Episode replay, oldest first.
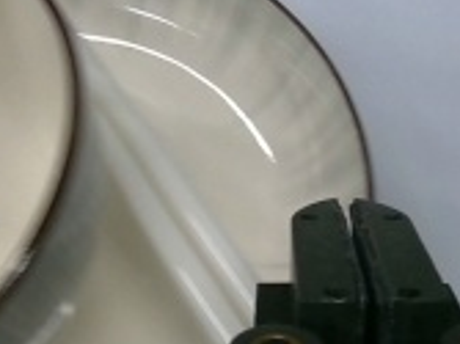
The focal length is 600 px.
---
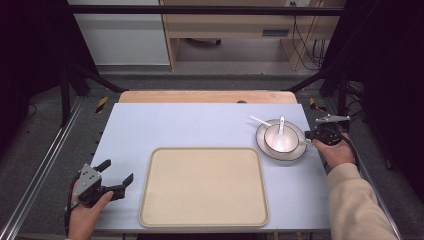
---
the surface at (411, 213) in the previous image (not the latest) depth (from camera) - 16.7 cm
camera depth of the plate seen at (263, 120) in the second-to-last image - 17.0 cm
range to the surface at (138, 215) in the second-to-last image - 16.5 cm
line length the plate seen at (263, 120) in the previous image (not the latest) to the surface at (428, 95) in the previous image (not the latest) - 5.7 cm
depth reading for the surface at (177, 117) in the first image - 17.7 cm
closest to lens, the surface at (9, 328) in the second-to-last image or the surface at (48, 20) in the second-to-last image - the surface at (9, 328) in the second-to-last image
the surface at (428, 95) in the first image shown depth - 18.8 cm
